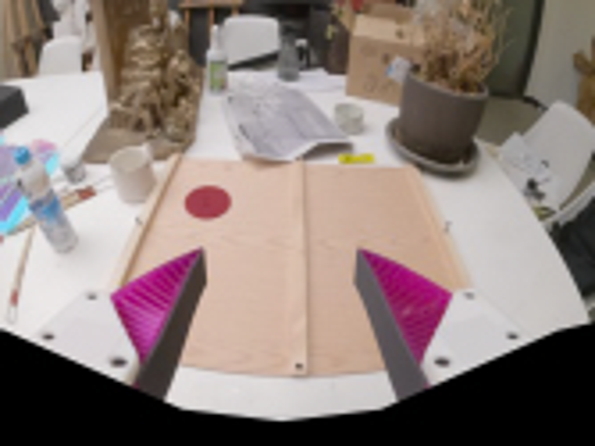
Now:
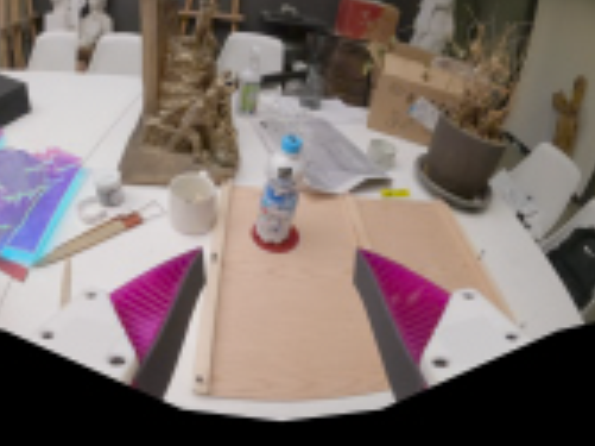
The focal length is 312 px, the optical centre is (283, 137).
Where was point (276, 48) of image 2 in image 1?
[272, 27]
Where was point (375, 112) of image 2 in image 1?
[353, 77]
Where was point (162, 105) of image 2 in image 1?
[122, 90]
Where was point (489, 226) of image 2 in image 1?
[473, 194]
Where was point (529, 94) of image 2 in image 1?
[550, 57]
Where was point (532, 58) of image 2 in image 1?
[550, 19]
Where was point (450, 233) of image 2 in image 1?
[415, 202]
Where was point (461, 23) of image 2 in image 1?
out of view
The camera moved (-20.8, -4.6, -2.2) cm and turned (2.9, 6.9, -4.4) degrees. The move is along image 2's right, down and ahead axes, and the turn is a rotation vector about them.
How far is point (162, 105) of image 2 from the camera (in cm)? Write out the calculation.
Match in image 1: (122, 90)
Lens distortion: too large to triangulate
Estimated depth ≈ 70.8 cm
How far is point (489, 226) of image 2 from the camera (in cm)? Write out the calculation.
Match in image 1: (473, 194)
Lens distortion: too large to triangulate
Estimated depth ≈ 67.7 cm
